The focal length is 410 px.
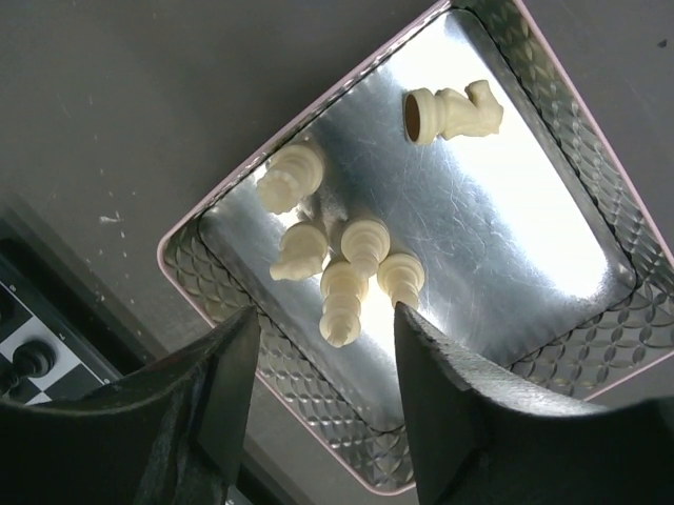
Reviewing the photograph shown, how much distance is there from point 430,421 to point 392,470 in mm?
159

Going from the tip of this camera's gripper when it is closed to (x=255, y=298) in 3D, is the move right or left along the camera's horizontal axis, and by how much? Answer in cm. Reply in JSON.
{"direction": "left", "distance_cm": 4.1}

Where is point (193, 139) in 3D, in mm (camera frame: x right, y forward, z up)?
(-72, 206, 59)

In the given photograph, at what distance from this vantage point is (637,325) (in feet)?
0.641

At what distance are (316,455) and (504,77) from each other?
9.52 inches

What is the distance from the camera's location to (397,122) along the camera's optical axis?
193mm

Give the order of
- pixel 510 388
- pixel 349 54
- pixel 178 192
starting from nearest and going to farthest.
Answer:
pixel 510 388, pixel 349 54, pixel 178 192

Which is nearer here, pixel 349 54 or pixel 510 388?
pixel 510 388

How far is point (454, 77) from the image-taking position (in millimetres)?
186

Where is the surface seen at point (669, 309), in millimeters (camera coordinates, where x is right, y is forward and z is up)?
(153, 187, -25)

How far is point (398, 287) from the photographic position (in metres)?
0.188

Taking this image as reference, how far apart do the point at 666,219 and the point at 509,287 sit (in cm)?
8.3

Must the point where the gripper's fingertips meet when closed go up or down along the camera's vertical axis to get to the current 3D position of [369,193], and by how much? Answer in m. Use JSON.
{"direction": "up", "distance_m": 0.051}

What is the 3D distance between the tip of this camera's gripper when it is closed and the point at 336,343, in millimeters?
19

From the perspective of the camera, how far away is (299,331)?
0.767ft

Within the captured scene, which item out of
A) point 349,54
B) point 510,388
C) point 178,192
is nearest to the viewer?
point 510,388

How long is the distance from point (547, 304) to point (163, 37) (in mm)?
233

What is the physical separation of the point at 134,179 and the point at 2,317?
0.351 feet

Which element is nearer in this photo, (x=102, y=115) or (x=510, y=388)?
(x=510, y=388)

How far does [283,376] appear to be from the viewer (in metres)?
0.209

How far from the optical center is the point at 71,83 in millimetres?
202

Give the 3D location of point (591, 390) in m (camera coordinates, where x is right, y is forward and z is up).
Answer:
(0.115, 0.184, -0.061)

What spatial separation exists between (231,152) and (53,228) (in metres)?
0.113

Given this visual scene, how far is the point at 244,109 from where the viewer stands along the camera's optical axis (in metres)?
0.200

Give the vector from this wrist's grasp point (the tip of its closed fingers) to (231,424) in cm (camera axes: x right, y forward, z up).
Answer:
(-2.1, -5.2, -2.0)

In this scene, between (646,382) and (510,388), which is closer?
(510,388)

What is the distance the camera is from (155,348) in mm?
248
